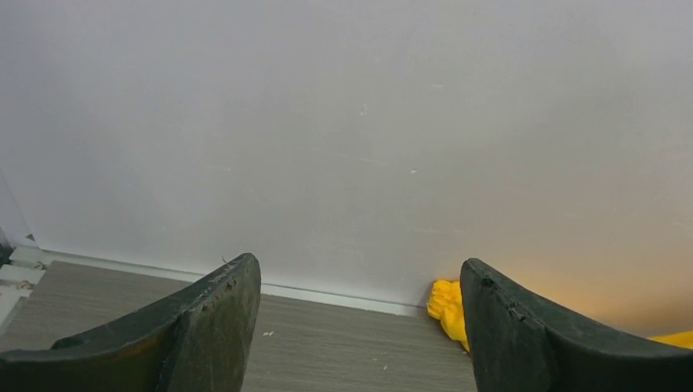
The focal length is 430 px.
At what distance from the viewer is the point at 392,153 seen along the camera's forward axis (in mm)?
435

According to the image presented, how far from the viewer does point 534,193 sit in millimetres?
461

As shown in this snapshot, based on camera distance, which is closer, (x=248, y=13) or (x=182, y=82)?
(x=248, y=13)

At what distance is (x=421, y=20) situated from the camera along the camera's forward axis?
0.346 meters

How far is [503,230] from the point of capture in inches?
19.79

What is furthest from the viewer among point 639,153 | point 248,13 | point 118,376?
point 639,153

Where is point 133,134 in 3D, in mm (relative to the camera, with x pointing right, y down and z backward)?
(-211, -61, -437)

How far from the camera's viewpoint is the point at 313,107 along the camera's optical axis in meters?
0.405

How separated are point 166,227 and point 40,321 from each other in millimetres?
171

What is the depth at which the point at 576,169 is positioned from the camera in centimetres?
43.5

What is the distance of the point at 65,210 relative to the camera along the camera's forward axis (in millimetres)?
516

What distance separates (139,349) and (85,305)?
21.05 inches

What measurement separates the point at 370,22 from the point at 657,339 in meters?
0.611

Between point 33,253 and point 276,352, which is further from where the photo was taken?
point 33,253

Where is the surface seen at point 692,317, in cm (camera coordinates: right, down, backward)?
(51.9, 18.1, -60.5)

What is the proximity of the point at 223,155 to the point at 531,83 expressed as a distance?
0.304 meters

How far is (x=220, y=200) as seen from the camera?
49.4 cm

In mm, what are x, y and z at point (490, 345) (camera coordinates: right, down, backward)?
(38, 39, -109)

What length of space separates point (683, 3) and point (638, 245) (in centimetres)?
29.7

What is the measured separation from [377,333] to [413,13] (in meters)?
0.396

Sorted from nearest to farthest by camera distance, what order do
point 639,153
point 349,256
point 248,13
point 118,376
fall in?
point 118,376, point 248,13, point 639,153, point 349,256

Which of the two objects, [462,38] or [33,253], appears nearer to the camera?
[462,38]

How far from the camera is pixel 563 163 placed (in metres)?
0.431
